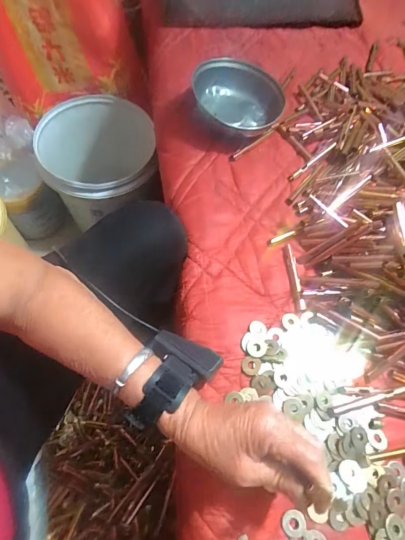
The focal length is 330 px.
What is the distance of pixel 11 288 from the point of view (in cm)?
27.0

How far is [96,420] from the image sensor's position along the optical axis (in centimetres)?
61.5

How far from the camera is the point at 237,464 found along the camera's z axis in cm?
25.8

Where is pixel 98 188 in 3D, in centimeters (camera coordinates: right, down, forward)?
(-21.3, -16.7, 66.9)

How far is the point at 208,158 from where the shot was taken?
0.48 meters

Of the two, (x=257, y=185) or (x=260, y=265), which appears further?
(x=257, y=185)

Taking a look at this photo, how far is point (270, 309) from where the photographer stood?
15.64 inches

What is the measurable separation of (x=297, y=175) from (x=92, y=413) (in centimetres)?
56.5

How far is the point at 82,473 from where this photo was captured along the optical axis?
1.782 ft

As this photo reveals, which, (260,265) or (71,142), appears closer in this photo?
(260,265)

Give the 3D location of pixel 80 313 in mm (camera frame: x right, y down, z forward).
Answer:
(-112, 40, 301)

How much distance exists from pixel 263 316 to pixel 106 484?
39.3 cm

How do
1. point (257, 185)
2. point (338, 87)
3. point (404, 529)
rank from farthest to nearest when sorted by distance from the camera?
point (338, 87) → point (257, 185) → point (404, 529)

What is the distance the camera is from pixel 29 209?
76.9cm

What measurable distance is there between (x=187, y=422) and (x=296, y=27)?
701mm

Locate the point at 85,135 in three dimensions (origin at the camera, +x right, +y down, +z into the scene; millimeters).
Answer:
(-300, -344, 836)

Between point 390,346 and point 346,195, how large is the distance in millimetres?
195

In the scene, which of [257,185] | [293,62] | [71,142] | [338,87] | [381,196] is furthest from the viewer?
[71,142]

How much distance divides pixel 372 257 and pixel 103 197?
1.721ft

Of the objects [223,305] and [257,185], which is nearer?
[223,305]

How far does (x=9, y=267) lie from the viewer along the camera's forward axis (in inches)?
10.96

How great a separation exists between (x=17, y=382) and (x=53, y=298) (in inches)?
5.66

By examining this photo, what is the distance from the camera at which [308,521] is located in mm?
310
